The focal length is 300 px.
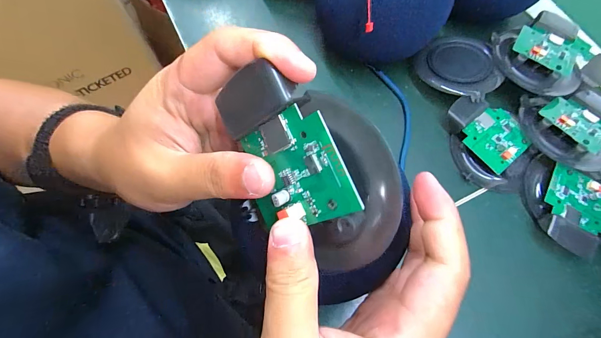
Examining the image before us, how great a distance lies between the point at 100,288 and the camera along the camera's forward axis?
0.242 metres

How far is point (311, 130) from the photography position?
0.424 ft

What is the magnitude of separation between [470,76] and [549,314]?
0.749ft

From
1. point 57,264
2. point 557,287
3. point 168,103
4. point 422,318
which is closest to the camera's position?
point 422,318

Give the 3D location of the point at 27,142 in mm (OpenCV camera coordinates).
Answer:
(-226, -22, 245)

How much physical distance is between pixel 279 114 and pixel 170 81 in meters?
0.062

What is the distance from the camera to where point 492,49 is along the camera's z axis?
32.0 cm

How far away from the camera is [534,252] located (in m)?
0.266

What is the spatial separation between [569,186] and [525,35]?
0.161 m

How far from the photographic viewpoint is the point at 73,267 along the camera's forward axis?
0.763 ft

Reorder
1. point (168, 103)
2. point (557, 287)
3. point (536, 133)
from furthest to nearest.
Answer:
point (536, 133), point (557, 287), point (168, 103)

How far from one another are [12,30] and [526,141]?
1.171 m

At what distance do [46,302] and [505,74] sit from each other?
43.9 centimetres

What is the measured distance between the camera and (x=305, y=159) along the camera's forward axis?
0.135 metres

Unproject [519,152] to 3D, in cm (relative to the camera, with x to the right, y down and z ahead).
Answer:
(21.2, -1.6, 28.7)

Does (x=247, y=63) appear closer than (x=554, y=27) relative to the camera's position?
Yes

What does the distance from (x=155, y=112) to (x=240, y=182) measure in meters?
0.062

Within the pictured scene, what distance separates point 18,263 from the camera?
0.200 m

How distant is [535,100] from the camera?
0.310 m

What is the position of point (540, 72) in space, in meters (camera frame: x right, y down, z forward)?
(0.242, -0.097, 0.299)

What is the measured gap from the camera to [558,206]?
0.265 m

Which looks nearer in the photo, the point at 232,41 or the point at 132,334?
the point at 232,41

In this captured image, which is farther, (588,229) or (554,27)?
(554,27)
